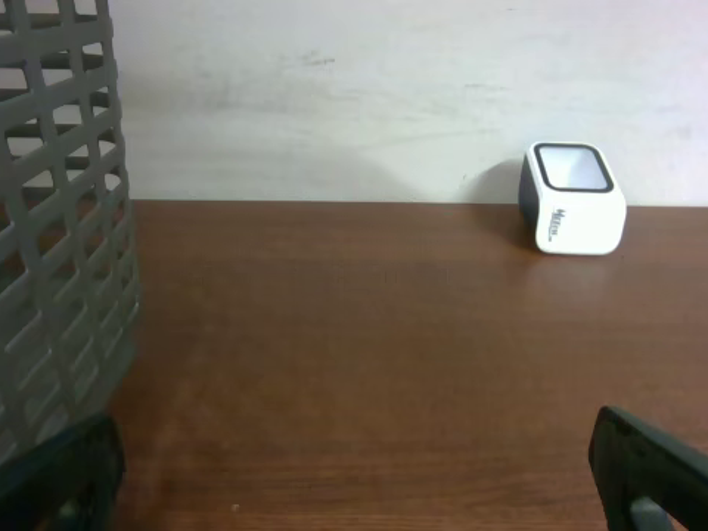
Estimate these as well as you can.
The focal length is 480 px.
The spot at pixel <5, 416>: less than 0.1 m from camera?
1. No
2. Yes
1. No
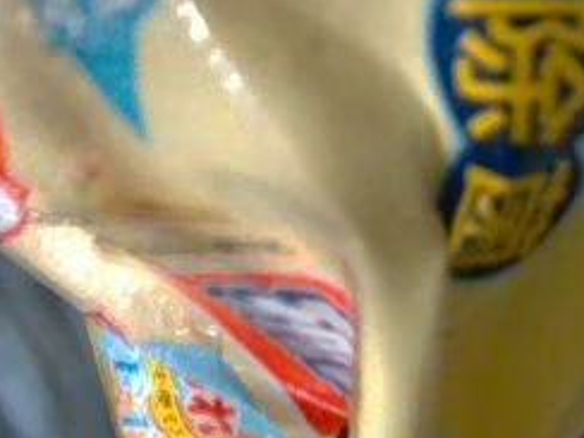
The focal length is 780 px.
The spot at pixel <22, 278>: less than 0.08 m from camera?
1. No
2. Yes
1. No
